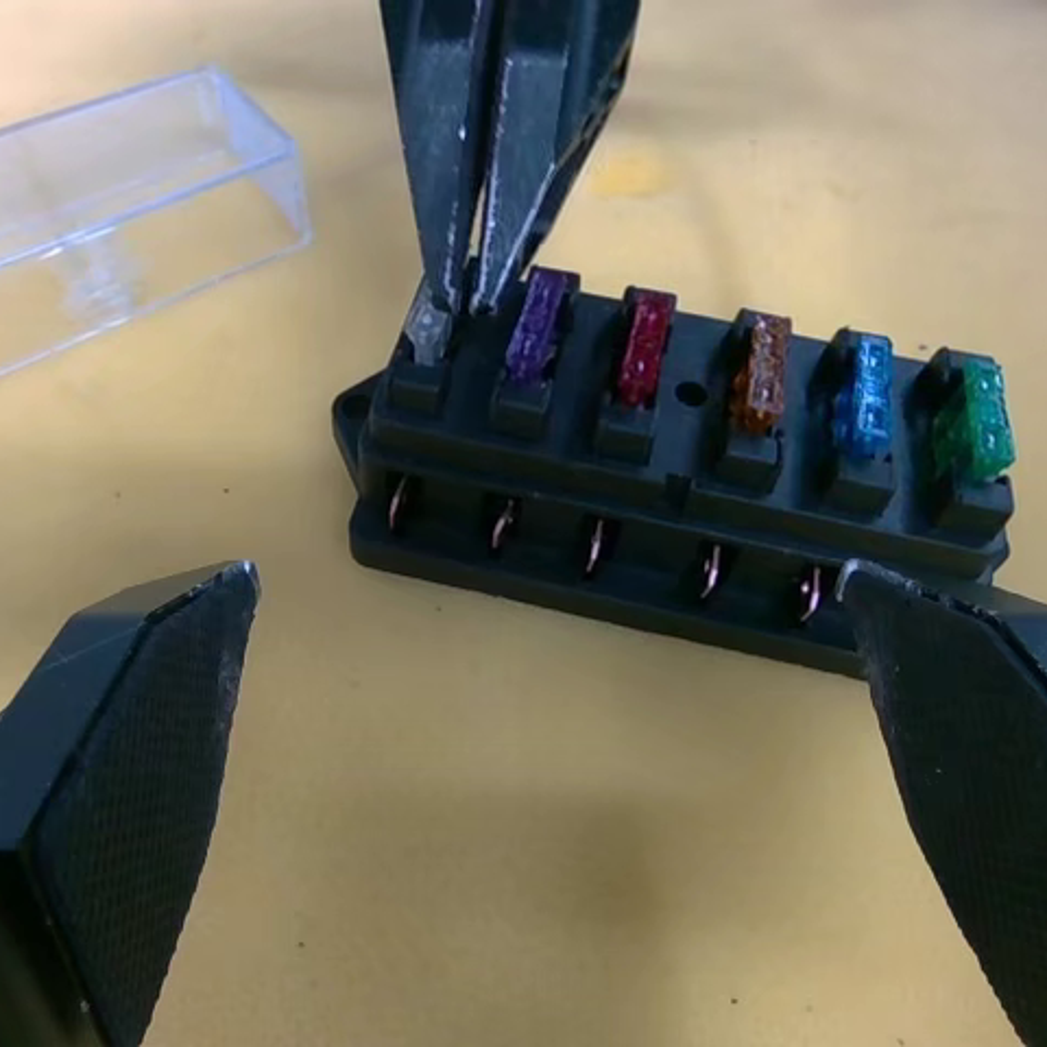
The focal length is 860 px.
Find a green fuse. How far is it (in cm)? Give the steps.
Pixel: (976, 448)
Edges: (934, 419), (1008, 419)
Size in the image = 1008 − 934 = 74 px
True size ≈ 1.0 cm
Distance from the camera = focal length × true size / size in the image = 860 × 1.0 / 74 = 11.6 cm
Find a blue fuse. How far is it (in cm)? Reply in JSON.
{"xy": [864, 402], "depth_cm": 12.1}
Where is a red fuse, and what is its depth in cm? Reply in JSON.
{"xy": [651, 306], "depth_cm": 12.9}
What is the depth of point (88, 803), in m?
0.062
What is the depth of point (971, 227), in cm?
20.1
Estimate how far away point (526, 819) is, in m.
0.118
